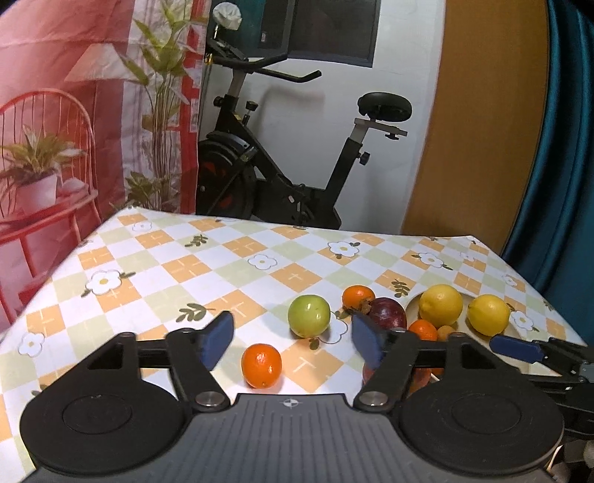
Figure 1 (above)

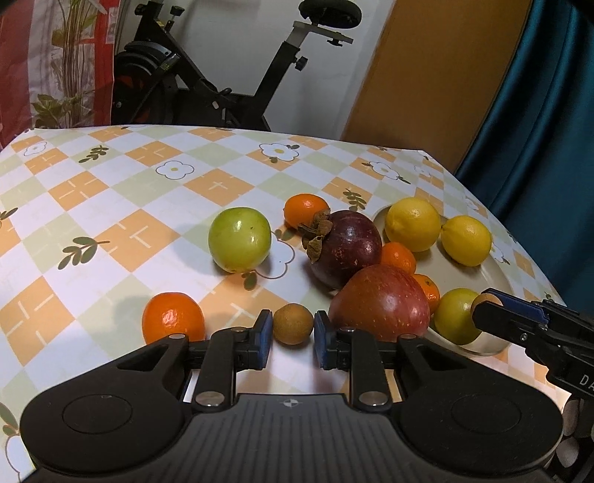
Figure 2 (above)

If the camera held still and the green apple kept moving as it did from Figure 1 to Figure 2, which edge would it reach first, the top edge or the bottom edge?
the top edge
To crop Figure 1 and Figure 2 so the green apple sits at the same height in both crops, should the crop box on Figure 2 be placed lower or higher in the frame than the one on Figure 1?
higher
